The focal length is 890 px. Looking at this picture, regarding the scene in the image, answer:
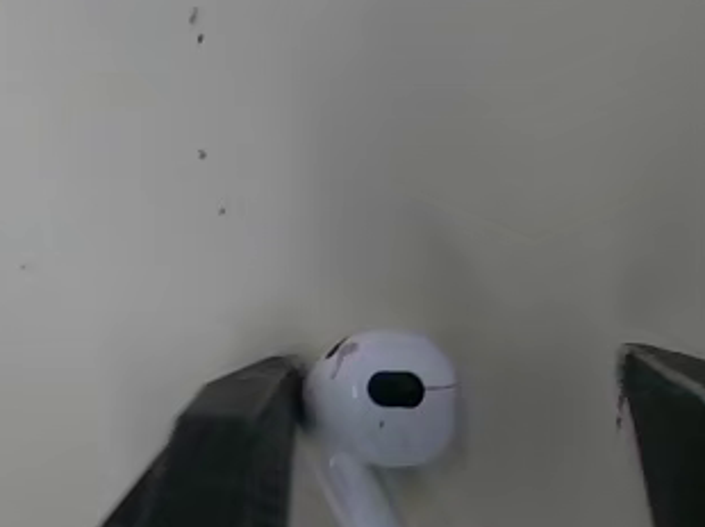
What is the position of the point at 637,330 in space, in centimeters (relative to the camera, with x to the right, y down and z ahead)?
(3.4, 0.8, 10.2)

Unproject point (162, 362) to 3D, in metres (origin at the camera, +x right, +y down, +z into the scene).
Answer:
(-0.022, 0.011, 0.101)

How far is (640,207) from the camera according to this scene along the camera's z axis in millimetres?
100

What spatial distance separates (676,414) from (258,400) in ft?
0.138

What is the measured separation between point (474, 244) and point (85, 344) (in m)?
0.045

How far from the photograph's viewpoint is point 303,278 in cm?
10.0

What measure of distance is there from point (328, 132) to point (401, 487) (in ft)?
0.136

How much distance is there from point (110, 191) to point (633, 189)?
5.9 cm

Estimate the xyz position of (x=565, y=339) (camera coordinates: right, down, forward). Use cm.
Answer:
(2.5, 0.9, 10.2)

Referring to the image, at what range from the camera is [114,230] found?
0.099 m

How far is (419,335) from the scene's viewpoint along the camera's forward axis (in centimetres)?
10.0

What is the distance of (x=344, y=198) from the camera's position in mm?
99

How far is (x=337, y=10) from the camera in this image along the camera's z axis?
0.318 ft

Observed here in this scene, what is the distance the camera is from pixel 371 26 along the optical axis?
0.319ft

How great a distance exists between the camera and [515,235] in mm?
100

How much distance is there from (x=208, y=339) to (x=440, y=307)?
0.087 ft

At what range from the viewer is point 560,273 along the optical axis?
0.101m
